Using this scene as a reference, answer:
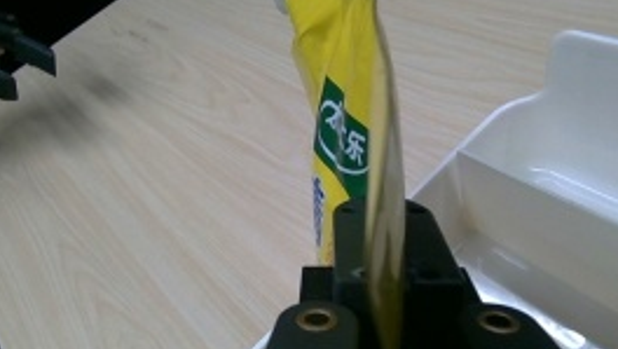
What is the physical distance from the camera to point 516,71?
1.160 ft

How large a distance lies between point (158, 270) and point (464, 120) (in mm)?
230

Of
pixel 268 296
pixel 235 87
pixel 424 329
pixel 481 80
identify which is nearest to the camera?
pixel 424 329

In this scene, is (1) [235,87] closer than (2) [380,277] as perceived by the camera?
No

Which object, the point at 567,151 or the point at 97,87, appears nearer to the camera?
the point at 567,151

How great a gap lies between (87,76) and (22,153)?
0.385 ft

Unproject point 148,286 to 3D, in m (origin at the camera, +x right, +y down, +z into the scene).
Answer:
(-0.107, 0.075, 0.341)

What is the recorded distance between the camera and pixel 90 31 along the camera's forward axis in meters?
0.67

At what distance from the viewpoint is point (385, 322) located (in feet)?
0.24

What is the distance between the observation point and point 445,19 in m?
0.42

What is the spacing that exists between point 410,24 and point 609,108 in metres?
0.23

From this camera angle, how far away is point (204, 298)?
0.32m

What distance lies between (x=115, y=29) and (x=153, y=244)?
38.2 centimetres

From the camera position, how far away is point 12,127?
1.860ft

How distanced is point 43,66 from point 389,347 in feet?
1.58

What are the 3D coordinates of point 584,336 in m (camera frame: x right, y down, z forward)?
(0.127, 0.075, 0.227)

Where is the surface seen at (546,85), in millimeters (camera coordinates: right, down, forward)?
(118, -44, 250)

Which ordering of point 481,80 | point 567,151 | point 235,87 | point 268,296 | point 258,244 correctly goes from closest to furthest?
point 567,151
point 268,296
point 258,244
point 481,80
point 235,87

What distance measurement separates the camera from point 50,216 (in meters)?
0.43

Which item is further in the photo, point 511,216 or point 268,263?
point 268,263

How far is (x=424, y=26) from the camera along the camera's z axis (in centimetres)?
42.4

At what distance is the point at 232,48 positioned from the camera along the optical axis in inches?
20.11

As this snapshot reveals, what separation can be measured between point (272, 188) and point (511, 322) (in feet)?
0.97
